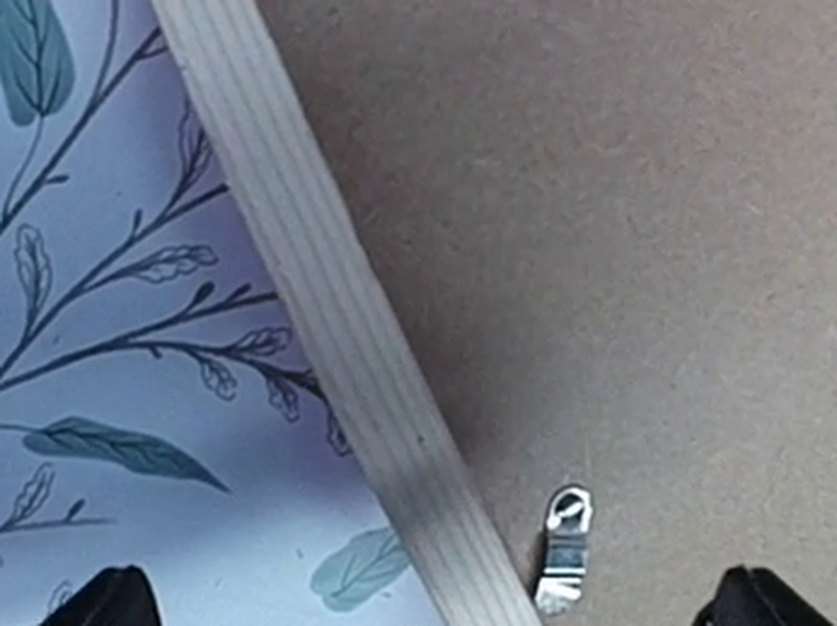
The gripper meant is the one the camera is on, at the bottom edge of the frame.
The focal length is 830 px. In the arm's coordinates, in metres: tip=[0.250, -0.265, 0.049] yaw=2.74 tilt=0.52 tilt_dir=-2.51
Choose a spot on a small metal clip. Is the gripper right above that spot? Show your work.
Small metal clip: at (567, 525)
Where the gripper would land: (384, 534)
Gap right in the picture ~ 0.035 m
Gap up in the picture ~ -0.006 m
Picture right, in the arm's axes = (cos(yaw), sin(yaw)) = (cos(2.74), sin(2.74)) = (-0.920, 0.391)
Picture up, in the arm's axes = (-sin(yaw), cos(yaw)) = (-0.391, -0.920)
Move = gap right * picture right + gap up * picture up = 0.035 * (-0.920, 0.391) + (-0.006) * (-0.391, -0.920) = (-0.030, 0.019) m
Target = tip + move = (0.250, -0.265) + (-0.030, 0.019) = (0.220, -0.246) m
Length of the move = sqrt((-0.030)**2 + 0.019**2) = 0.036 m
Lined up (within 0.02 m)? 0.036 >= 0.02, so no
